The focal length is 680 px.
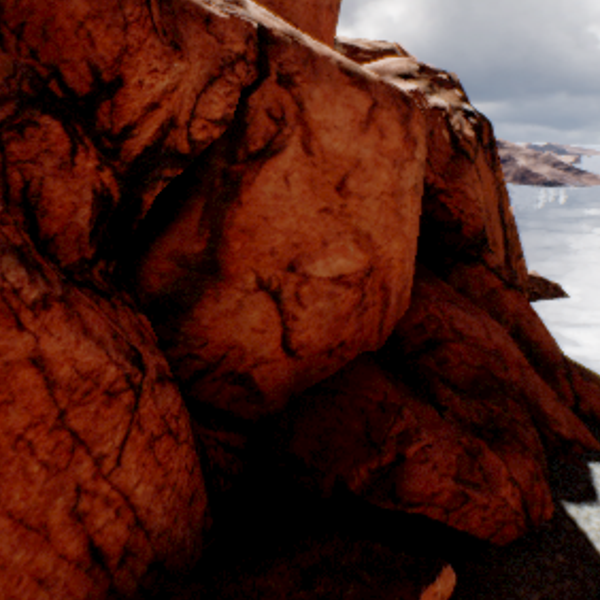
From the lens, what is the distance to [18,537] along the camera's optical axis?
11.4m

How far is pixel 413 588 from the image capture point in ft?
41.0

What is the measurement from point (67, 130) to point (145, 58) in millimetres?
2423

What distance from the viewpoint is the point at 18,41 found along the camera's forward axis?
13.6 meters

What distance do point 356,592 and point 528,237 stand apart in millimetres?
71424

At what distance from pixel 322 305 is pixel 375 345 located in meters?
2.92

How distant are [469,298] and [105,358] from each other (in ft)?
63.2

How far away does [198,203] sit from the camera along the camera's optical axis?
58.1 ft

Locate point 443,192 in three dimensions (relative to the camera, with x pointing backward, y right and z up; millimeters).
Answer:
(-28403, 5933, 4618)

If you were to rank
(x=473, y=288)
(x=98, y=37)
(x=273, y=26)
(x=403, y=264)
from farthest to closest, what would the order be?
1. (x=473, y=288)
2. (x=403, y=264)
3. (x=273, y=26)
4. (x=98, y=37)

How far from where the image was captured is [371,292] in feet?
70.2

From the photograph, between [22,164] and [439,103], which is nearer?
[22,164]

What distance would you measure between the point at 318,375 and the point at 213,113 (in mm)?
8706

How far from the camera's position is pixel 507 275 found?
30.5m

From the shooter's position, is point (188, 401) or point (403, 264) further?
point (403, 264)

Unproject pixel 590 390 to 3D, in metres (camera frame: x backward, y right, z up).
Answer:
(-28.96, 11.60, -3.39)

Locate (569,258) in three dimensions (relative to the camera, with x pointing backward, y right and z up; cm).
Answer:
(-6680, 2556, 441)

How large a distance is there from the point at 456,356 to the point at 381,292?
10.1 feet

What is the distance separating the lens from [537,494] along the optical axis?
19383 mm

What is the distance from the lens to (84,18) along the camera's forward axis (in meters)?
13.5

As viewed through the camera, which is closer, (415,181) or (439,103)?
(415,181)

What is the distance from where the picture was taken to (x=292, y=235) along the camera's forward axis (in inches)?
764

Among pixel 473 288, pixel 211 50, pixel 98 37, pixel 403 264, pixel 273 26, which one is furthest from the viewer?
pixel 473 288
